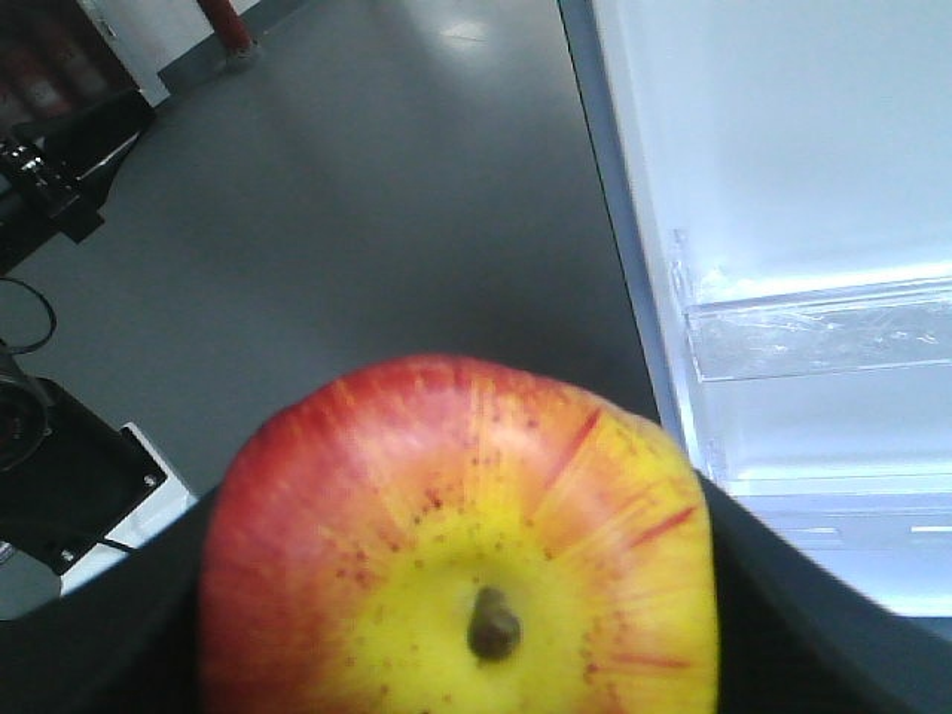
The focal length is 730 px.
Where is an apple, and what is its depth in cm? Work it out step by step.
Location: (451, 534)
Edge pixels: (208, 534), (708, 534)
Size in pixels = 708 - 208 = 500 px
True size ≈ 5.7 cm
Depth = focal length · true size / size in pixels = 730 · 5.7 / 500 = 8.3 cm
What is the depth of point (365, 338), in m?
1.764
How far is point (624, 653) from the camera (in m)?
0.078
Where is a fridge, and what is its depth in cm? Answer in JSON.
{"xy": [771, 137], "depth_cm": 45.4}
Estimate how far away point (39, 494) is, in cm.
51.2
